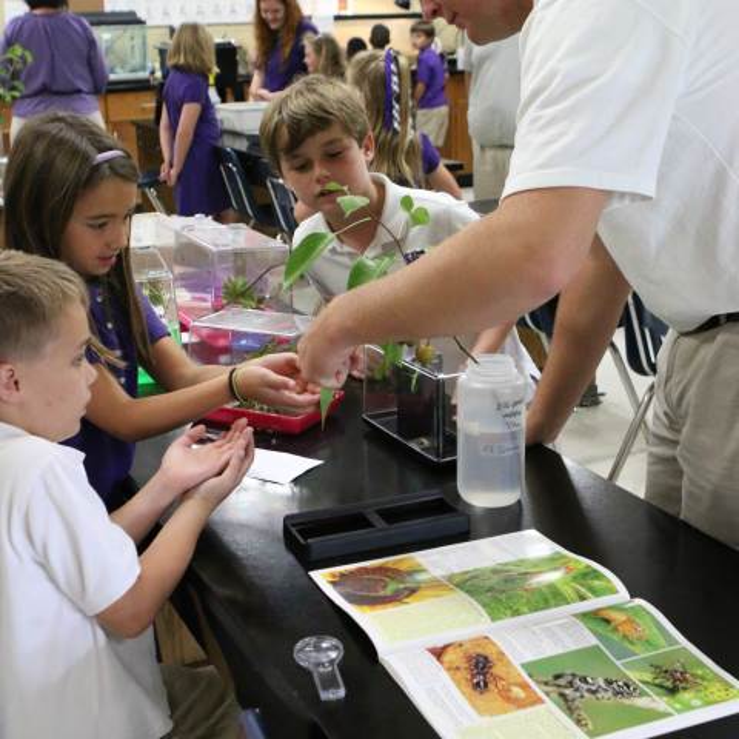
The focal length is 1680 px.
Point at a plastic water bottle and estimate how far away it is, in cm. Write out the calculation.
Location: (490, 431)
Opposite edges: (488, 507), (491, 354)
Size in pixels = √((491 - 488)² + (507 - 354)²) = 153 px
Actual size ≈ 16.1 cm
Distance = focal length × actual size / size in pixels = 1680 × 16.1 / 153 = 176.8 cm
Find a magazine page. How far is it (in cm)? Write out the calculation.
Location: (467, 588)
Opposite edges: (331, 598), (615, 576)
Size in pixels = √((615 - 331)² + (598 - 576)²) = 285 px
Actual size ≈ 27.0 cm
Distance = focal length × actual size / size in pixels = 1680 × 27.0 / 285 = 159.2 cm
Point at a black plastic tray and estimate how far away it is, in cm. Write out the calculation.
Location: (371, 525)
Opposite edges: (285, 538), (465, 513)
Size in pixels = √((465 - 285)² + (538 - 513)²) = 182 px
Actual size ≈ 18.5 cm
Distance = focal length × actual size / size in pixels = 1680 × 18.5 / 182 = 170.8 cm
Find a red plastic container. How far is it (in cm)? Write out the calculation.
Location: (271, 417)
Opposite edges: (205, 419), (333, 410)
Size in pixels = √((333 - 205)² + (419 - 410)²) = 128 px
Actual size ≈ 15.6 cm
Distance = focal length × actual size / size in pixels = 1680 × 15.6 / 128 = 204.8 cm
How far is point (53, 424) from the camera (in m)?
1.702
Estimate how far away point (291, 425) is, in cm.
203.0
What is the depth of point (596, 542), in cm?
168.9
